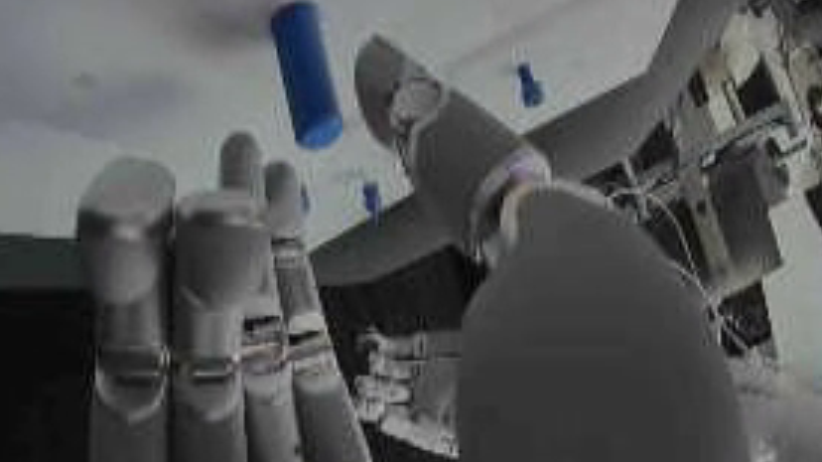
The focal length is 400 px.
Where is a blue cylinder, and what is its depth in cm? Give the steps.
Pixel: (308, 84)
Edge pixels: (291, 5), (322, 145)
Apparent size = sqrt((322 - 291)^2 + (145 - 5)^2) = 143 px
Physical size ≈ 4.2 cm
Depth = focal length * physical size / apparent size = 400 * 4.2 / 143 = 11.7 cm
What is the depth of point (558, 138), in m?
0.407
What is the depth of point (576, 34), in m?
0.205
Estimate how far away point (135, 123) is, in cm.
14.4
